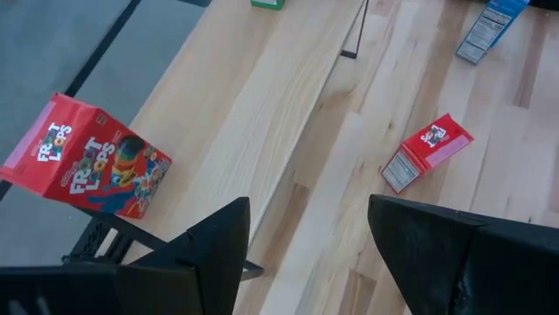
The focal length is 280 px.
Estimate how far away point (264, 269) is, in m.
0.413
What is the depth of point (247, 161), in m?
0.313
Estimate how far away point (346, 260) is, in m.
0.406
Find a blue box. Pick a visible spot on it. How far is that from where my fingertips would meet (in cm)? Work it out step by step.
Where the fingertips would meet: at (308, 209), depth ≈ 11.0 cm
Blue box: at (472, 48), depth ≈ 46.7 cm
Forward = object depth - fingertip depth = 46.7 - 11.0 = 35.7 cm
Right of the fingertips ≈ 30.9 cm
Down from the fingertips ≈ -20.6 cm
Total distance = √(forward² + right² + down²) = √(35.7² + 30.9² + (-20.6)²) = 51.5 cm
